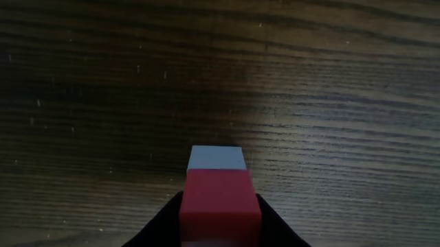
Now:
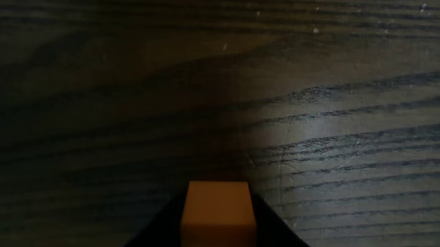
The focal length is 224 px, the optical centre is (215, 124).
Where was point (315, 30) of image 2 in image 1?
[101, 228]
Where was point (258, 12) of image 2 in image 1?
[65, 220]
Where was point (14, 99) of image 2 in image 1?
out of view
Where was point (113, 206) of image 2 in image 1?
out of view
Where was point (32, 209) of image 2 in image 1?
out of view
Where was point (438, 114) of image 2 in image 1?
out of view
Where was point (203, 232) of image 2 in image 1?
moved
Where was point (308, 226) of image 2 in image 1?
out of view
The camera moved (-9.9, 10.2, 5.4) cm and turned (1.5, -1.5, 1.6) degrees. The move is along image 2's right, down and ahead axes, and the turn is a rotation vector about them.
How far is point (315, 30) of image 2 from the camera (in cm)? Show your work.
Match in image 1: (101, 228)
Lens distortion: small
Without the rotation = (101, 228) rotated by (-1.5, 1.5, -1.6) degrees = (110, 237)
Shift in y = 237 - 30 = 207 px
Pixels from centre = 237 - 124 = 113 px
Depth = (focal length * move down - pixels from centre * move ahead) / shift = (224 * 10.2 - 113 * 5.4) / 207 = (2284.8 - 610.2) / 207 = 1674.6 / 207 = 8.1 cm
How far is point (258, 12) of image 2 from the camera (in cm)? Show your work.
Match in image 1: (65, 220)
Lens distortion: small
Without the rotation = (65, 220) rotated by (-1.5, 1.5, -1.6) degrees = (74, 229)
Shift in y = 229 - 12 = 217 px
Pixels from centre = 229 - 124 = 105 px
Depth = (focal length * move down - pixels from centre * move ahead) / shift = (224 * 10.2 - 105 * 5.4) / 217 = (2284.8 - 567) / 217 = 1717.8 / 217 = 7.9 cm
